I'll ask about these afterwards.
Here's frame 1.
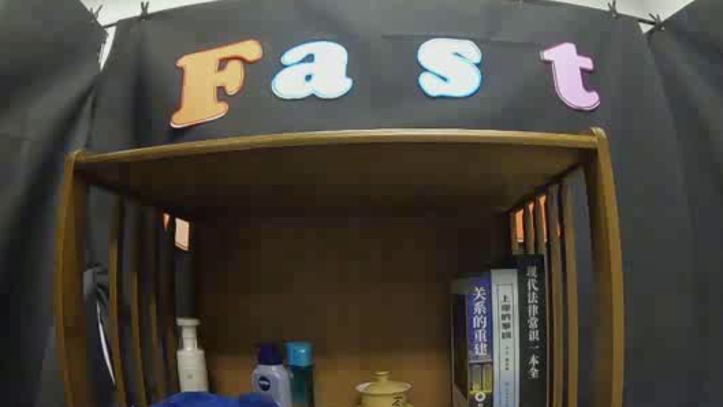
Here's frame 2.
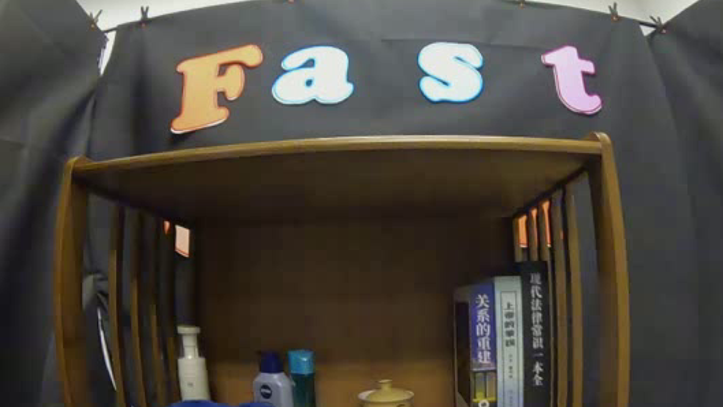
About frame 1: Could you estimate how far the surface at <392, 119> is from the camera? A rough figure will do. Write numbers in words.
One hundred thirty-five centimetres
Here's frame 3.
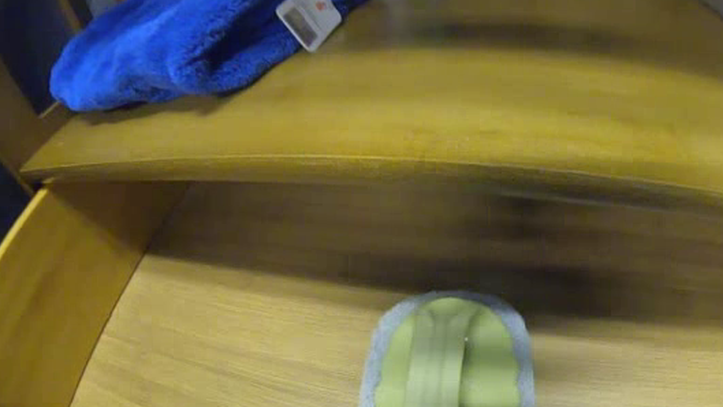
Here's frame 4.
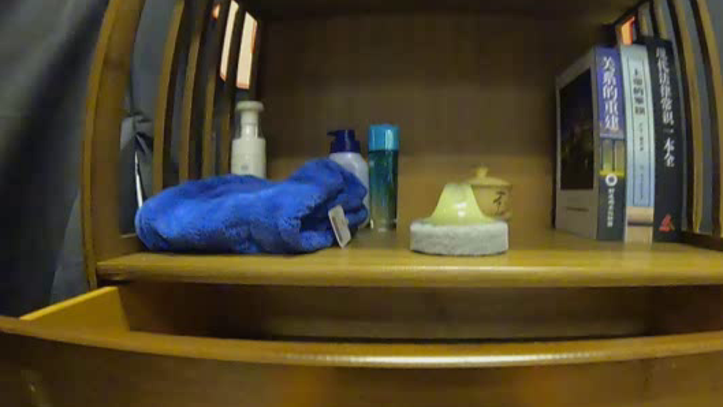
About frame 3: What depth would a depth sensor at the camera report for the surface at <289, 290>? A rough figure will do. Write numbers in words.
Twenty-six centimetres
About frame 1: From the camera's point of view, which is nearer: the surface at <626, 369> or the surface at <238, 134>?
The surface at <626, 369>
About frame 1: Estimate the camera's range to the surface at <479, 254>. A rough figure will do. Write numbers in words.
Seventy-four centimetres
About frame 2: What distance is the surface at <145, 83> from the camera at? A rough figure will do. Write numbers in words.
One hundred forty-two centimetres
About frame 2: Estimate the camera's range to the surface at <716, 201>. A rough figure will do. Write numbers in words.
One hundred eight centimetres
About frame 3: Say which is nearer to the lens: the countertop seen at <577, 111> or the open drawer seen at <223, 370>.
The countertop
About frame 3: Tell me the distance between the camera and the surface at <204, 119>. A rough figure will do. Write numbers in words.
Twenty centimetres
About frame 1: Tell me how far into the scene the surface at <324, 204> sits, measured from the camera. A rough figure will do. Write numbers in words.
Sixty-eight centimetres
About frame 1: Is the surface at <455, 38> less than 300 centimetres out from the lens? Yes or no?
Yes
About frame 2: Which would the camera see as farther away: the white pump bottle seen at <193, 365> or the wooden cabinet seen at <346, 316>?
The wooden cabinet
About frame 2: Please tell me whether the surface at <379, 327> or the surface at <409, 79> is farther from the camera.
The surface at <409, 79>
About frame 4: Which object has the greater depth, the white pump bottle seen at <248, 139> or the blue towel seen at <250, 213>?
The white pump bottle
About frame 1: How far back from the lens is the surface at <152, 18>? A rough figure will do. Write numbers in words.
One hundred fifty-four centimetres
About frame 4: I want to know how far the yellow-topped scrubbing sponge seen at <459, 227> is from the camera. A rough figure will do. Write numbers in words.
Thirty-two centimetres
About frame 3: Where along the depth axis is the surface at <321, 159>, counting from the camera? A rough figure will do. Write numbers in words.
Fifteen centimetres
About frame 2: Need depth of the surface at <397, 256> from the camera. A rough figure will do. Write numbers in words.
Seventy-four centimetres
